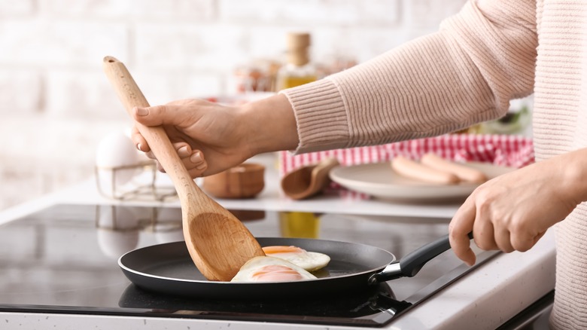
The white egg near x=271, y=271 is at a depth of 1.28 m.
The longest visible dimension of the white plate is 0.24 m.
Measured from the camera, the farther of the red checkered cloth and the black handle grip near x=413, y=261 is the red checkered cloth.
